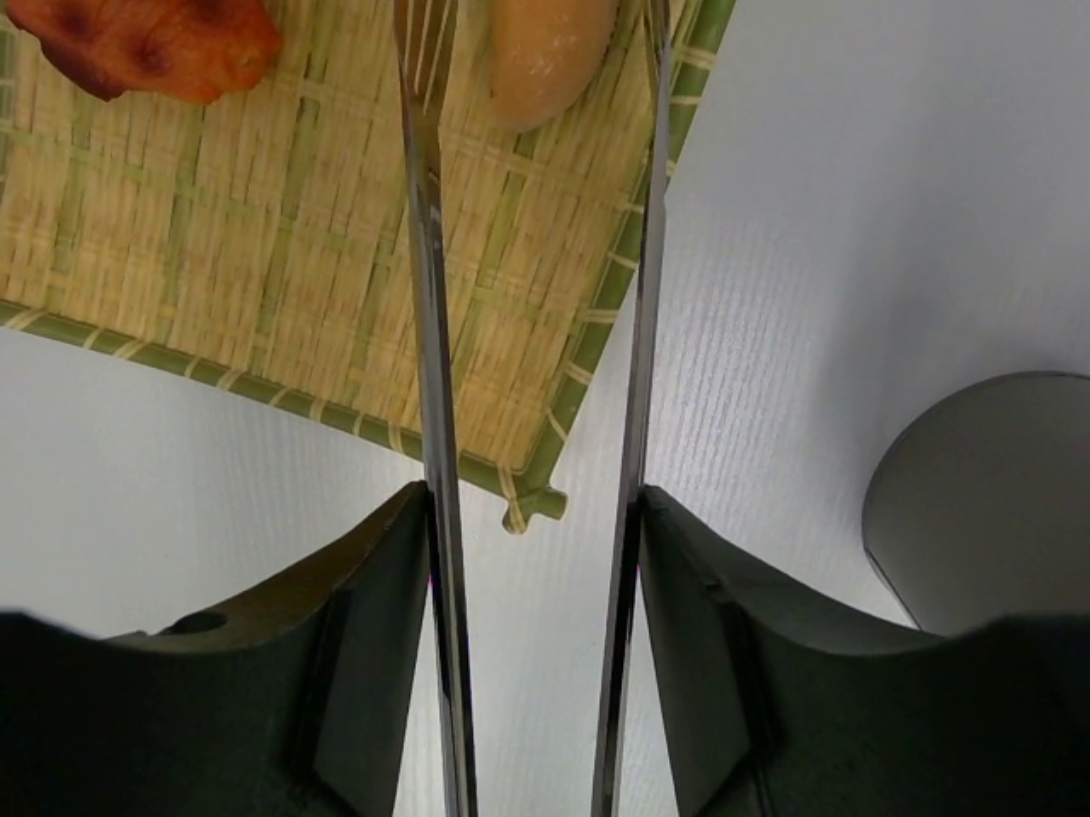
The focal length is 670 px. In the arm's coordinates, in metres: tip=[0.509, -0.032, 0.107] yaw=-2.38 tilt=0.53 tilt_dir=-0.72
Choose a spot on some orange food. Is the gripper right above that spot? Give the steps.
Orange food: pixel (183, 50)
Spot straight below the gripper: (554, 398)
Error right in the picture ≈ -0.106 m
Error up in the picture ≈ 0.102 m
Picture right, in the arm's axes = (cos(yaw), sin(yaw)) = (cos(-2.38), sin(-2.38)) = (-0.724, -0.690)
Picture up, in the arm's axes = (-sin(yaw), cos(yaw)) = (0.690, -0.724)
Move = error right × picture right + error up × picture up = -0.106 × (-0.724, -0.690) + 0.102 × (0.690, -0.724) = (0.147, -0.001) m
New position = tip + move = (0.509, -0.032) + (0.147, -0.001) = (0.656, -0.033) m
Distance to move = √(0.147² + (-0.001)²) = 0.147 m
Lined up (within 0.02 m)? 0.147 ≥ 0.02, so no
